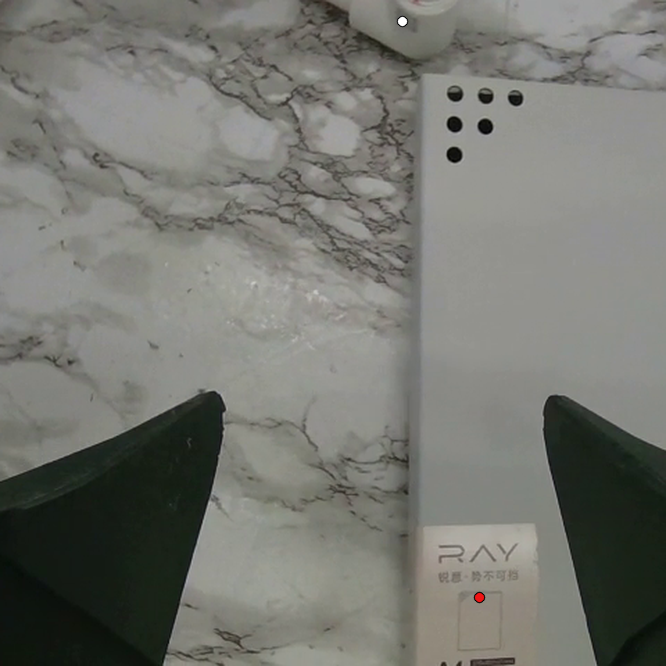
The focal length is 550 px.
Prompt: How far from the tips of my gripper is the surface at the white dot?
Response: 18.5 cm, roughly.

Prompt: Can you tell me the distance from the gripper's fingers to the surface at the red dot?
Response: It's 15.4 cm.

